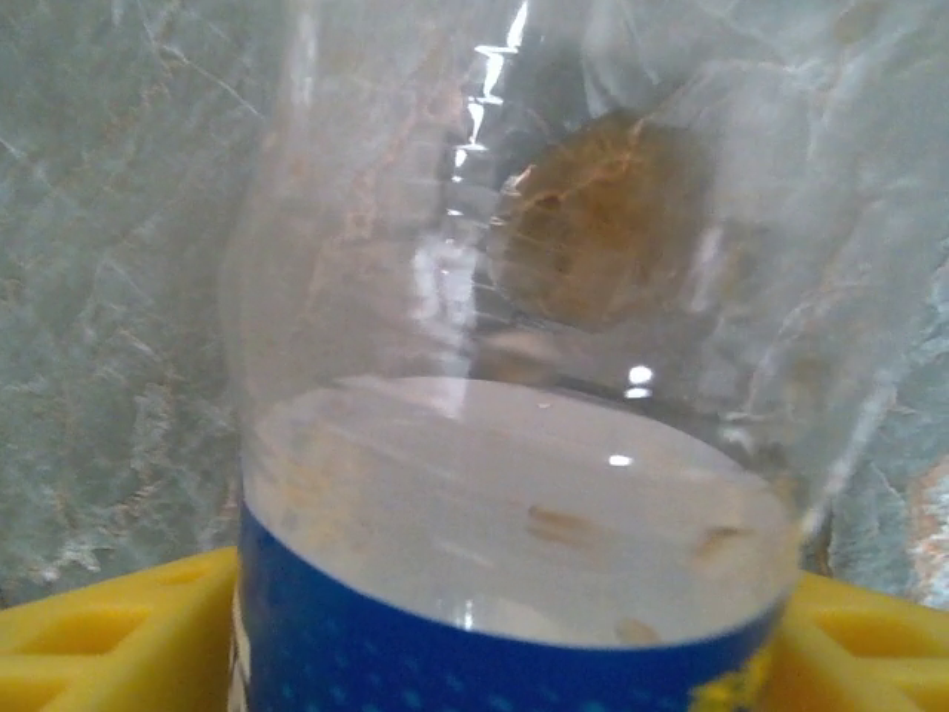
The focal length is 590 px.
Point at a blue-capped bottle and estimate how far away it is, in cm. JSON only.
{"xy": [579, 270], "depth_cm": 8.8}
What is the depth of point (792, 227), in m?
0.079
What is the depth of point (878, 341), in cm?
7.9
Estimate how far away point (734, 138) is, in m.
0.079
